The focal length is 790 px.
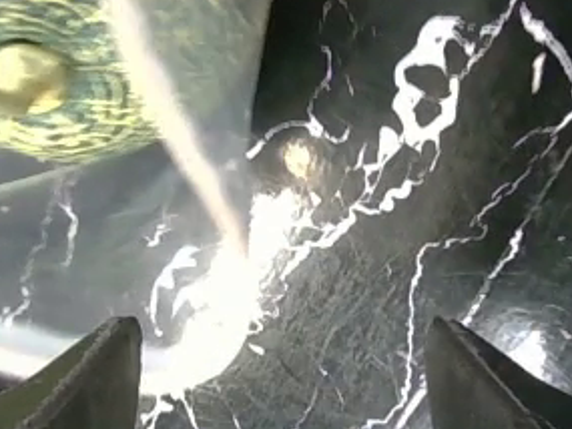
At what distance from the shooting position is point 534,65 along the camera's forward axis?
0.255 m

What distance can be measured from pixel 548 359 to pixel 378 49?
120 millimetres

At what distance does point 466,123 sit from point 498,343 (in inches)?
2.98

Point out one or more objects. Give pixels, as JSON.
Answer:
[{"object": "melon", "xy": [25, 7]}]

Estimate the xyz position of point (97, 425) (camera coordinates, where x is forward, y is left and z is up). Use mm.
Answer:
(115, 28, -31)

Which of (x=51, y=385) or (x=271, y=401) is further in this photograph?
(x=271, y=401)

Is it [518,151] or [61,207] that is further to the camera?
[61,207]

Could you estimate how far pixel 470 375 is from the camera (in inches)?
4.50

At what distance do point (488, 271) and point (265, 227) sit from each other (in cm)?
8.2

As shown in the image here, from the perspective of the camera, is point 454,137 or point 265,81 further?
point 265,81

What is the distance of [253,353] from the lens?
0.299 m

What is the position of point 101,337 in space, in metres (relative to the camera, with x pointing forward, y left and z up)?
(0.132, 0.031, -0.021)

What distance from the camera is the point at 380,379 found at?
28.2 cm

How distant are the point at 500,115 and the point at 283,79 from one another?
7.8cm

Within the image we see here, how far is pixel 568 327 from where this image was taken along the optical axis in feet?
0.844

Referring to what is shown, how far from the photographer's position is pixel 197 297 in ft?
1.004

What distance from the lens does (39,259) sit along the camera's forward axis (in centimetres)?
33.2

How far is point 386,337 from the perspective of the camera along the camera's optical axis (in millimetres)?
280
